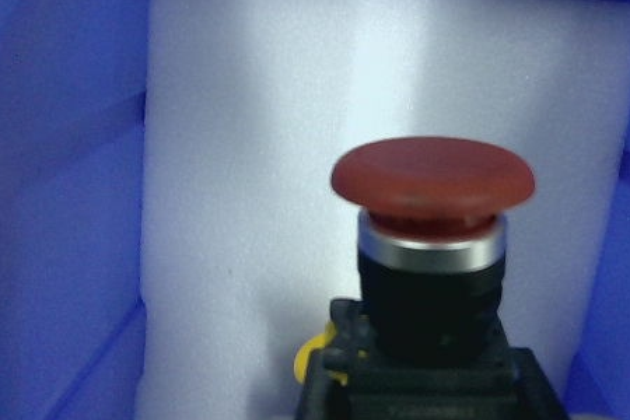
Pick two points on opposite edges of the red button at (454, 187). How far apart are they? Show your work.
True size: about 4.2 cm
Edge pixels: (333, 187), (534, 187)
Size in pixels = 534 - 333 = 201 px
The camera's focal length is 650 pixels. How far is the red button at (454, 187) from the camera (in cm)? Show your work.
Distance from the camera = focal length * true size / size in pixels = 650 * 4.2 / 201 = 13.6 cm
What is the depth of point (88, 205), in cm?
20.5
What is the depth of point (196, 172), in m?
0.255
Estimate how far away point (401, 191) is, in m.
0.129
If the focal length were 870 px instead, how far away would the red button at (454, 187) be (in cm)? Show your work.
Distance from the camera = focal length * true size / size in pixels = 870 * 4.2 / 201 = 18.2 cm
